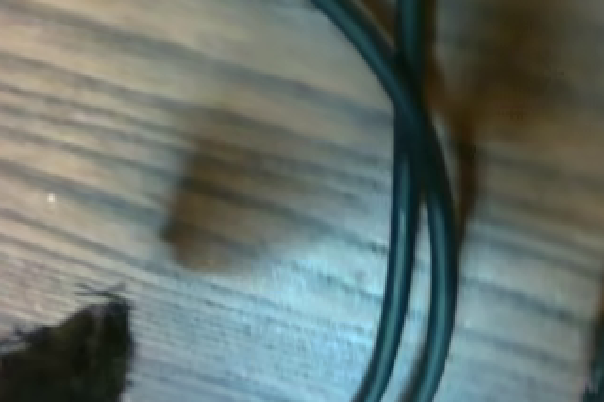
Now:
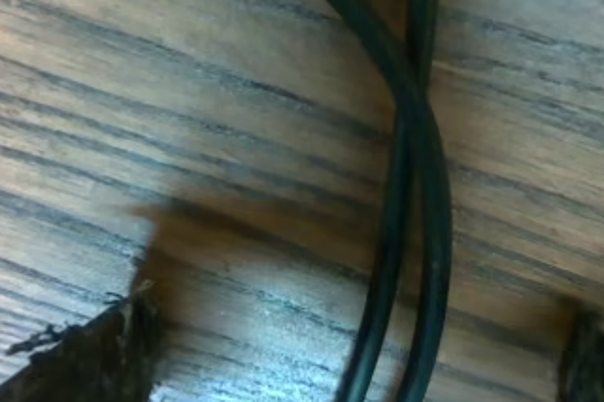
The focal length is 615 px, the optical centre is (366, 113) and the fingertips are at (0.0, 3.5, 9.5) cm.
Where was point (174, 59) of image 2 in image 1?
[194, 59]
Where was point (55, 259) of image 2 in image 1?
[119, 236]
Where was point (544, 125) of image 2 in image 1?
[553, 105]
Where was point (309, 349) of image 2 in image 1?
[343, 313]
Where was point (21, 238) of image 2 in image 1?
[90, 220]
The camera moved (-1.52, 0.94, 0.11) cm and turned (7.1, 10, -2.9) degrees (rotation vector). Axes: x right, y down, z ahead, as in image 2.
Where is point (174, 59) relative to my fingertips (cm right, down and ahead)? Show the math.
Match in image 1: (194, 59)
Lens distortion: small
With the camera's turn undone = (194, 59) rotated by (-7.1, -10, 2.9) degrees = (73, 122)
Disparity in x = 73 - 174 = -101 px
Pixels from centre = 73 - 366 = -293 px
Depth = (focal length · move right - pixels from centre · move ahead) / disparity = (615 · (-1.52) - (-293) · 0.11) / (-101) = (-934.8 - (-32.23)) / (-101) = -902.57 / (-101) = 8.9 cm
Right of the camera = (x - centre x) · depth / focal length = (174 - 366) · 8.9 / 615 = -2.8 cm
Down from the camera = (y - centre y) · depth / focal length = (59 - 113) · 8.9 / 615 = -0.8 cm
Offset = (right, down, depth) - fingertips = (-2.8, -0.8, 8.9) - (0.0, 3.5, 9.5) = (-2.8, -4.3, -0.6) cm
Between the fingers? no
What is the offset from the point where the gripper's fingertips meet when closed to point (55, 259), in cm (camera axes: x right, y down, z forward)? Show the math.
Match in image 1: (119, 236)
Lens distortion: small
With the camera's turn undone = (119, 236) rotated by (-7.1, -10, 2.9) degrees = (-37, 316)
Disparity in x = -37 - 55 = -92 px
Pixels from centre = -37 - 366 = -403 px
Depth = (focal length · move right - pixels from centre · move ahead) / disparity = (615 · (-1.52) - (-403) · 0.11) / (-92) = (-934.8 - (-44.33)) / (-92) = -890.47 / (-92) = 9.7 cm
Right of the camera = (x - centre x) · depth / focal length = (55 - 366) · 9.7 / 615 = -4.9 cm
Down from the camera = (y - centre y) · depth / focal length = (259 - 113) · 9.7 / 615 = 2.3 cm
Offset = (right, down, depth) - fingertips = (-4.9, 2.3, 9.7) - (0.0, 3.5, 9.5) = (-4.9, -1.2, 0.2) cm
Between the fingers? maybe
